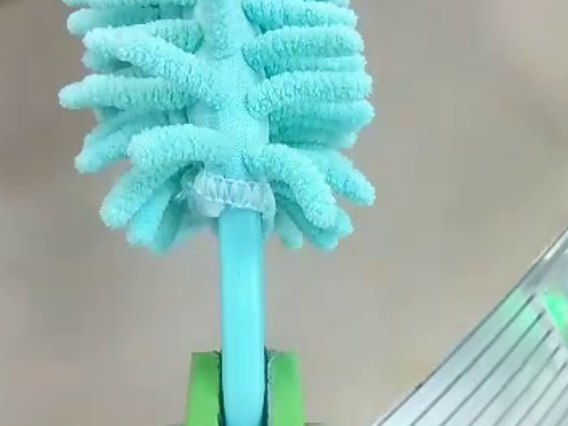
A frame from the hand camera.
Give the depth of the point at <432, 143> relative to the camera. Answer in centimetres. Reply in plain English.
Looking through the camera, the point at <432, 143> is about 54.5 centimetres away.
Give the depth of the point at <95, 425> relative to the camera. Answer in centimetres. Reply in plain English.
Looking through the camera, the point at <95, 425> is about 37.4 centimetres away.
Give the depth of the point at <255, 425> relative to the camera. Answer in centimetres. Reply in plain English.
Looking through the camera, the point at <255, 425> is about 12.3 centimetres away.
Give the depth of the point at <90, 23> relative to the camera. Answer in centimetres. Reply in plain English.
Looking through the camera, the point at <90, 23> is about 12.8 centimetres away.
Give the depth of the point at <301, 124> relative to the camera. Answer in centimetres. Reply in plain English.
Looking through the camera, the point at <301, 124> is about 13.3 centimetres away.
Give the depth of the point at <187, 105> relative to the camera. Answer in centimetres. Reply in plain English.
Looking through the camera, the point at <187, 105> is about 12.2 centimetres away.
